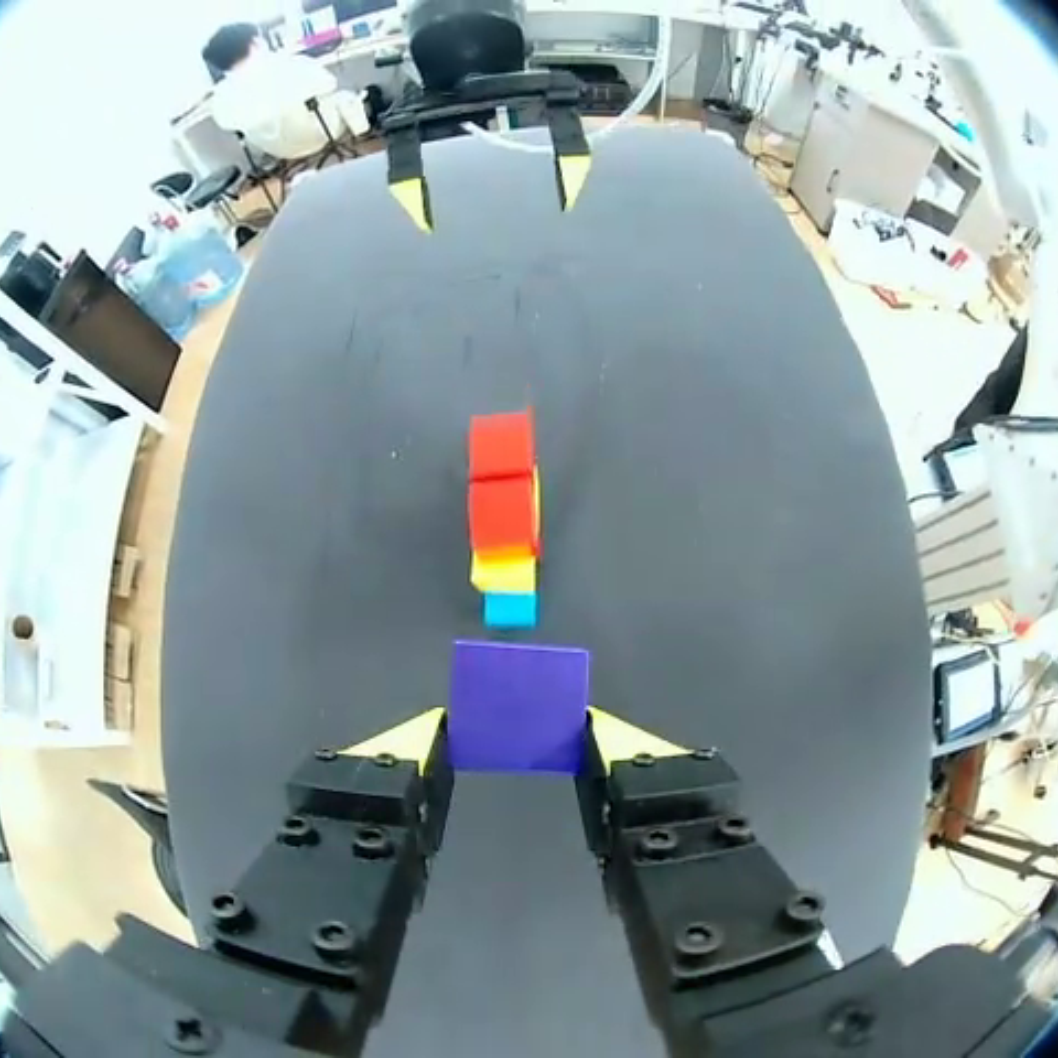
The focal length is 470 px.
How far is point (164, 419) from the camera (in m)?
1.342
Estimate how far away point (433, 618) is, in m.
0.320
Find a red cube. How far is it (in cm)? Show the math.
Position in the image: (499, 439)
Opposite edges: (470, 448), (531, 443)
Apparent size = √((531 - 470)² + (448 - 443)²) = 61 px
Actual size ≈ 3.0 cm
Depth = focal length × actual size / apparent size = 470 × 3.0 / 61 = 23.1 cm
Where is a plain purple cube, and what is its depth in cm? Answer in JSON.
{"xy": [519, 699], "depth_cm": 9.4}
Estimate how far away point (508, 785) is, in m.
0.284
